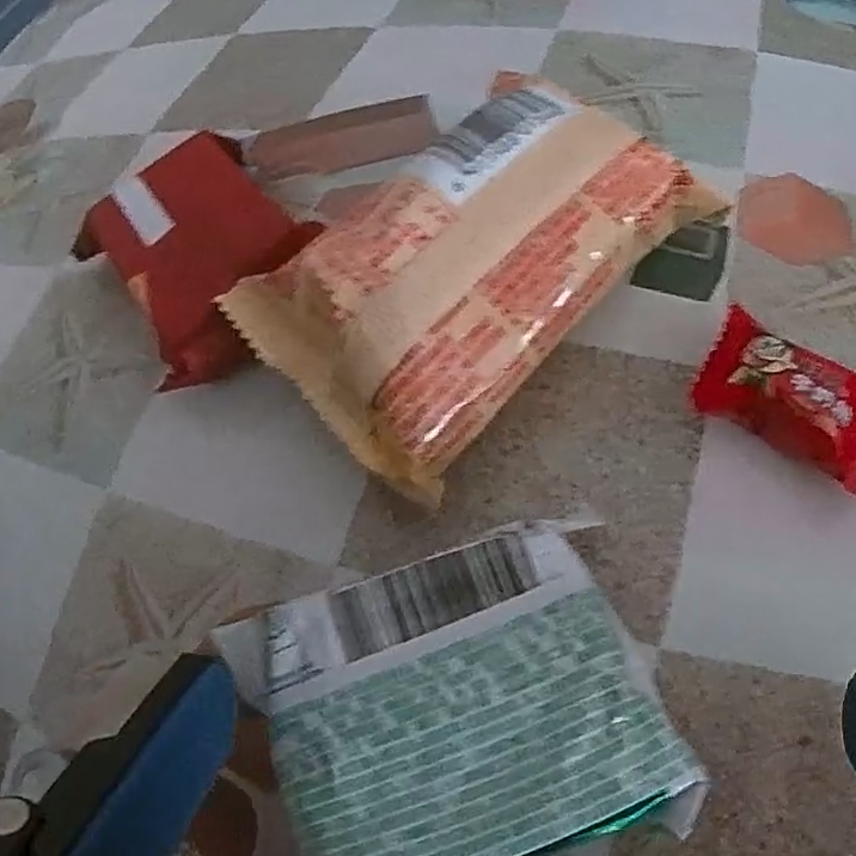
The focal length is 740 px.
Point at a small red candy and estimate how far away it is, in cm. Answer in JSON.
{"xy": [802, 399], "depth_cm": 13.3}
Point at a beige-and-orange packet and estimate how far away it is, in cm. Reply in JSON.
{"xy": [485, 298], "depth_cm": 13.0}
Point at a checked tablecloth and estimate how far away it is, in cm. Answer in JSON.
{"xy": [760, 561], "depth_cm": 13.4}
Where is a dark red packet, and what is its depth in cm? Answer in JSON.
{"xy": [193, 256], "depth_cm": 15.2}
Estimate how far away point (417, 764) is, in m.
0.100
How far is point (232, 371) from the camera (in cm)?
16.4
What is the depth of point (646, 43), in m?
0.207
